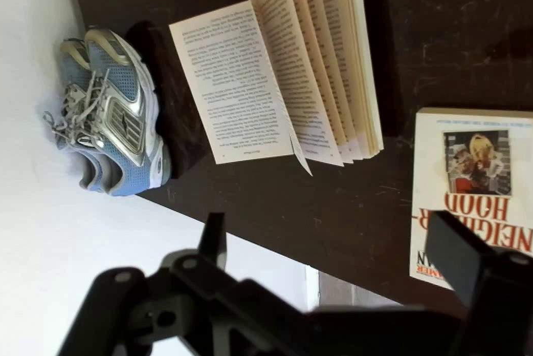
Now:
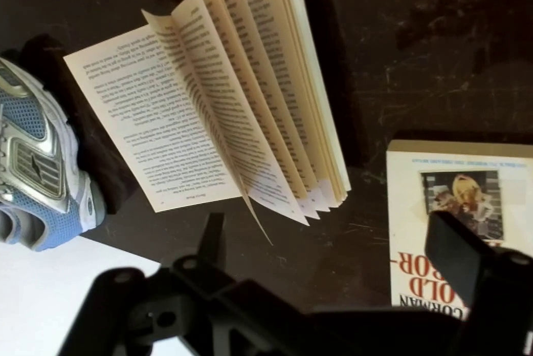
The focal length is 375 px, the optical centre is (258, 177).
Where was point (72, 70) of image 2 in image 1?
[174, 36]
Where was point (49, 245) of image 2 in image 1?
[123, 192]
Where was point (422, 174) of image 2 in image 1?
[444, 134]
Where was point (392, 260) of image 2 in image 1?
[413, 216]
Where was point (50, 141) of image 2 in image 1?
[139, 103]
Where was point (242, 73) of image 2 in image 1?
[306, 35]
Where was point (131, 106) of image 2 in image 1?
[212, 69]
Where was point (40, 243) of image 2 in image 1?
[116, 188]
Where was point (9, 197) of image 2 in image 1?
[101, 144]
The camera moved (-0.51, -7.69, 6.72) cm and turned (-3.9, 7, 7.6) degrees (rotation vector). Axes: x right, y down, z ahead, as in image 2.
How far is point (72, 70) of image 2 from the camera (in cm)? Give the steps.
Match in image 1: (174, 36)
Lens distortion: small
With the camera's turn undone = (174, 36) rotated by (3.9, -7, -7.6) degrees = (100, 16)
Shift in y = 16 - 70 = -54 px
Pixels from centre = 16 - 177 = -161 px
Depth = (focal length * move down - pixels from centre * move ahead) / shift = (375 * (-7.69) - (-161) * 6.72) / (-54) = (-2883.75 - (-1081.92)) / (-54) = -1801.83 / (-54) = 33.4 cm
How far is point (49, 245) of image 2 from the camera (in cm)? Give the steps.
Match in image 1: (123, 192)
Lens distortion: small
With the camera's turn undone = (123, 192) rotated by (3.9, -7, -7.6) degrees = (71, 188)
Shift in y = 188 - 245 = -57 px
Pixels from centre = 188 - 177 = 11 px
Depth = (focal length * move down - pixels from centre * move ahead) / shift = (375 * (-7.69) - 11 * 6.72) / (-57) = (-2883.75 - 73.92) / (-57) = -2957.67 / (-57) = 51.9 cm
